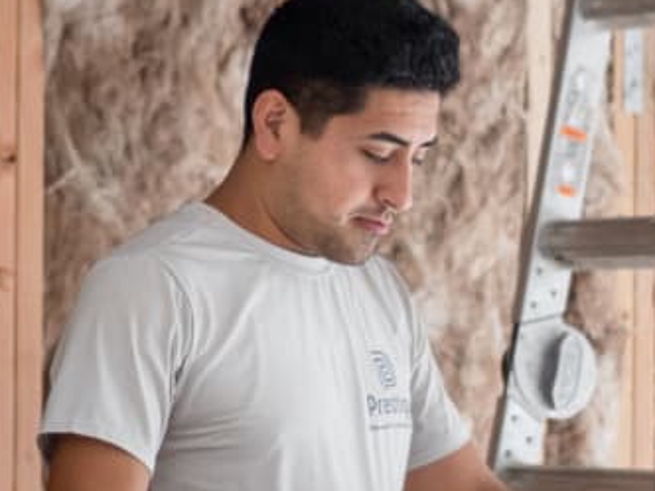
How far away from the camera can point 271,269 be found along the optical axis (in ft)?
8.43

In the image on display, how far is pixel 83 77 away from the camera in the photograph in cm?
408

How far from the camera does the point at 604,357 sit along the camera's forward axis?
15.3 feet

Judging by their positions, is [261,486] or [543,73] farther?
[543,73]

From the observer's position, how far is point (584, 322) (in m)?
4.66

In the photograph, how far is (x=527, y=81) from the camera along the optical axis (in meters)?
4.63

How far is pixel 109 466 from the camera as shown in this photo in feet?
7.81

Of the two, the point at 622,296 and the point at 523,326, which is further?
the point at 622,296

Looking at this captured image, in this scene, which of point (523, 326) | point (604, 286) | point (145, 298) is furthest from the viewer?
point (604, 286)

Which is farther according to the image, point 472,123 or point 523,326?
point 472,123

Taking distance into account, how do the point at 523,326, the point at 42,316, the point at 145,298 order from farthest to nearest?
the point at 42,316
the point at 523,326
the point at 145,298

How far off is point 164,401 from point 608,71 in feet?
8.19

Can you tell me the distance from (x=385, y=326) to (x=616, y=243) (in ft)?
2.33

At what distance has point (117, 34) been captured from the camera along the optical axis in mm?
4110

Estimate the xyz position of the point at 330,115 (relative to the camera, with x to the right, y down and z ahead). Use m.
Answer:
(0.00, -0.14, 2.57)

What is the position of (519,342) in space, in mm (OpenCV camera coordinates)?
(270, 136, 3354)

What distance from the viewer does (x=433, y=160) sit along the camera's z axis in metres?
4.48

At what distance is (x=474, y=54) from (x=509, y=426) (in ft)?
4.30

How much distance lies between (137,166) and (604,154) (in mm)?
1061

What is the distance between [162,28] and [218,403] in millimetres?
1770

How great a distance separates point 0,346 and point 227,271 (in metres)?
1.44

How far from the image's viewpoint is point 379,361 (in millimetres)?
2658

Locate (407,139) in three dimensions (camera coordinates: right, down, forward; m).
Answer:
(0.09, -0.12, 2.59)
